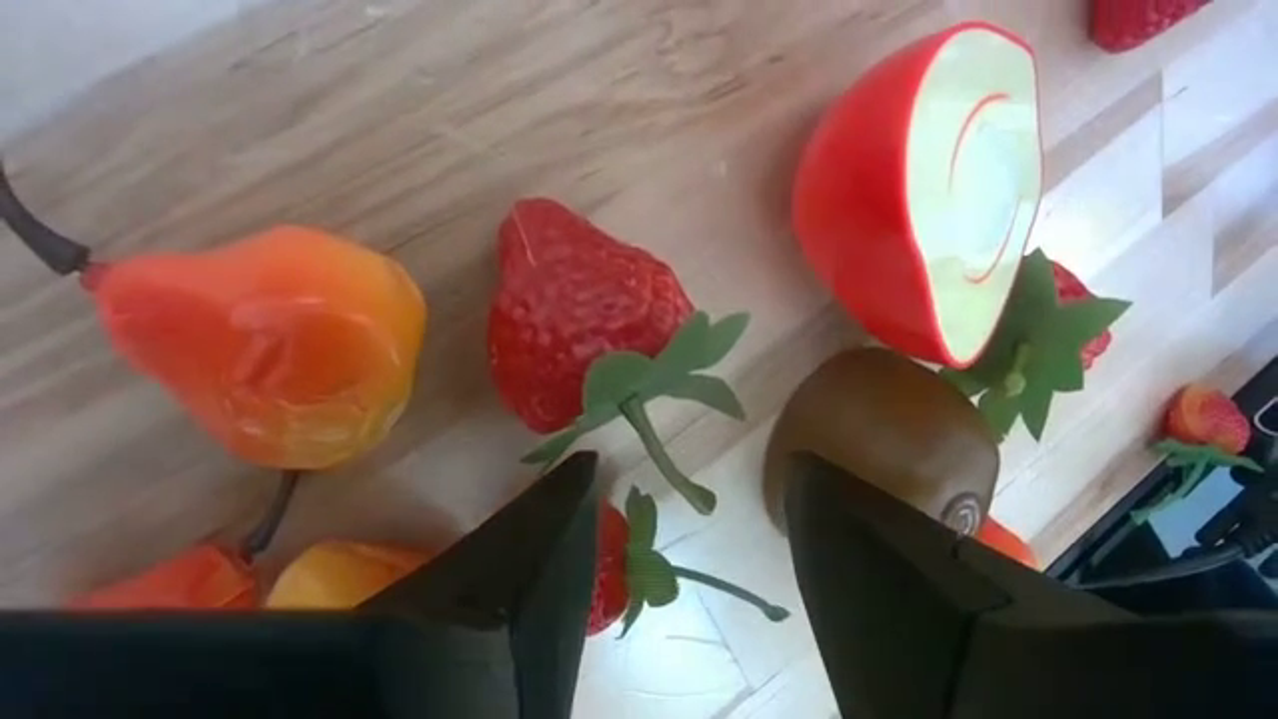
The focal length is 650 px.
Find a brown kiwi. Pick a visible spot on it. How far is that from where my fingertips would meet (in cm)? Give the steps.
Where the fingertips would meet: pixel (703, 479), depth: about 11.0 cm
Brown kiwi: pixel (879, 430), depth: about 12.6 cm
Forward = object depth - fingertip depth = 12.6 - 11.0 = 1.6 cm
Right of the fingertips: about 3.6 cm
Down from the fingertips: about -0.6 cm
Total distance = sqrt(forward^2 + right^2 + down^2) = sqrt(1.6^2 + 3.6^2 + (-0.6)^2) = 4.0 cm
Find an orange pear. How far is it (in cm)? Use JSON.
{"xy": [272, 338], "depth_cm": 6.8}
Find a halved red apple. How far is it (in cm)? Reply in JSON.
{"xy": [919, 182], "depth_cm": 9.1}
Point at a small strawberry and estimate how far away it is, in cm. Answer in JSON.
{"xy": [616, 570], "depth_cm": 10.7}
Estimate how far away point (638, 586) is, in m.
0.11
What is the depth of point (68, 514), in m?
0.09
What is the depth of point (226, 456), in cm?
9.2
